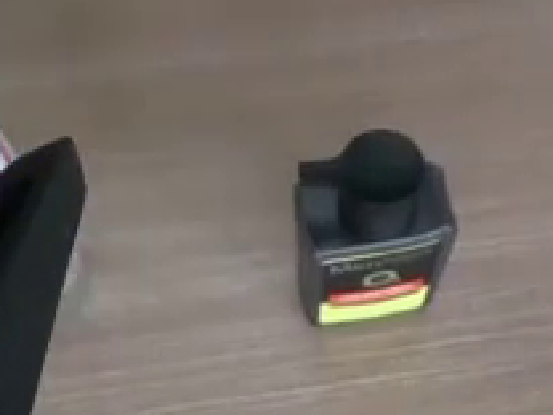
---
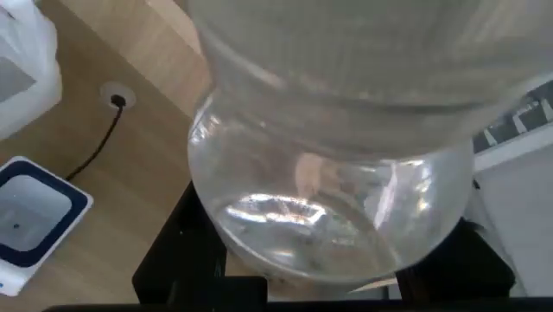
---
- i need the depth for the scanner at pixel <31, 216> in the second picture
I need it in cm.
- Along the camera's viewing axis, the scanner at pixel <31, 216> in the second picture is 30.7 cm out.
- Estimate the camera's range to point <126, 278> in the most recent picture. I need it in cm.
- Point <126, 278> in the most recent picture sits 36.4 cm from the camera.
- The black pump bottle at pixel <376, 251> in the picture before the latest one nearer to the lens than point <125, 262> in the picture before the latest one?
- yes
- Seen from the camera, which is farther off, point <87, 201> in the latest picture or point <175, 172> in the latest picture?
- Of the two, point <87, 201> in the latest picture and point <175, 172> in the latest picture, the farther is point <175, 172> in the latest picture.
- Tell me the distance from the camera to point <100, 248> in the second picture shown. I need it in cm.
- The scene depth at point <100, 248> in the second picture shown is 36.2 cm.
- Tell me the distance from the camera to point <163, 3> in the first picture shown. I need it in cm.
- Relative to the camera, point <163, 3> in the first picture shown sits at a depth of 48.6 cm.
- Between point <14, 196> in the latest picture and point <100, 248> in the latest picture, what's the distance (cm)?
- Point <14, 196> in the latest picture and point <100, 248> in the latest picture are 11.2 cm apart.
